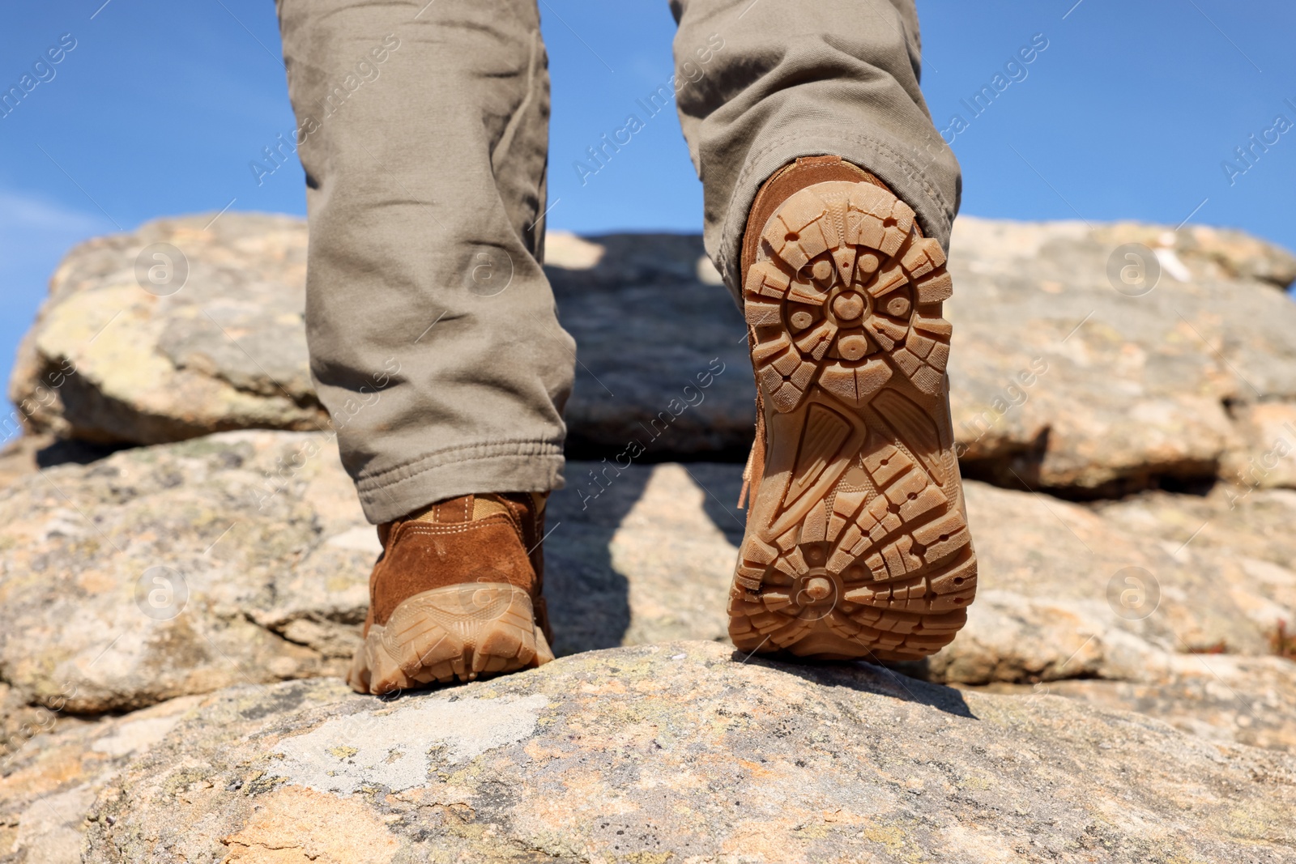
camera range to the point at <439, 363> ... 0.719 m
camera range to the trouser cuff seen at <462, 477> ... 0.716 m
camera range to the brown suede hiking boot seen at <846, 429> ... 0.643 m
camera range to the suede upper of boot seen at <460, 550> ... 0.714 m
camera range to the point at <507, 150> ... 0.784 m
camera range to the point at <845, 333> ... 0.619 m
